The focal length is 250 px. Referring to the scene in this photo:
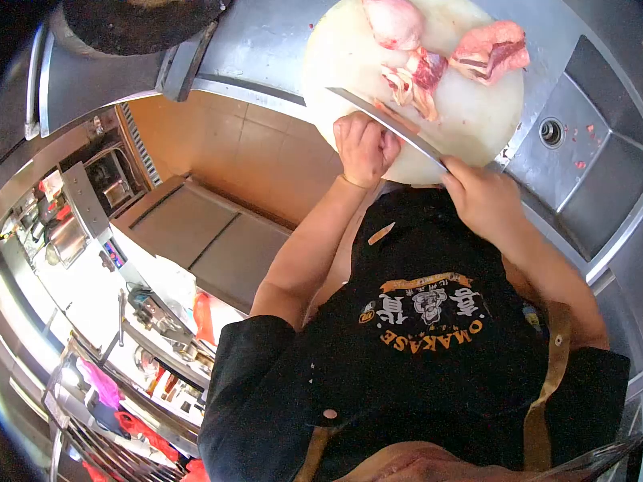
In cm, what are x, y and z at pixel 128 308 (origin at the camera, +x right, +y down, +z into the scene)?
(-213.9, 68.7, 201.6)

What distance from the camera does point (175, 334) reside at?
8.228 feet

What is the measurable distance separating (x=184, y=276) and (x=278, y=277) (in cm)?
99.1

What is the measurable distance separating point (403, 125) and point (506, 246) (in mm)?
234

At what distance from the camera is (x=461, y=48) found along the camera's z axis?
0.228 metres

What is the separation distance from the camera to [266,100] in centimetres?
45.8

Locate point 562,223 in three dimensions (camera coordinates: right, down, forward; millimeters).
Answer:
(828, -76, 550)

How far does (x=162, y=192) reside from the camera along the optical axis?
53.00 inches

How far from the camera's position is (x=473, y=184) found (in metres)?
0.255

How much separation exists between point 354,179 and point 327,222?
0.083 meters

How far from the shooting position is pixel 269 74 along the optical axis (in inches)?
16.96

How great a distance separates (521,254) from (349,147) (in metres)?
0.290

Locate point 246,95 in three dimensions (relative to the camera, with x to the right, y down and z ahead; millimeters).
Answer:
(-173, -321, 463)

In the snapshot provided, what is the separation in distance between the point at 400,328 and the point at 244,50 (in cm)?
61.0

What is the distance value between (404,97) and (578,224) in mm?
845

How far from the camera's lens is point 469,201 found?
264 mm

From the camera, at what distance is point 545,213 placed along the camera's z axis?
0.568m

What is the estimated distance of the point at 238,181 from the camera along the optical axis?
1.420 m
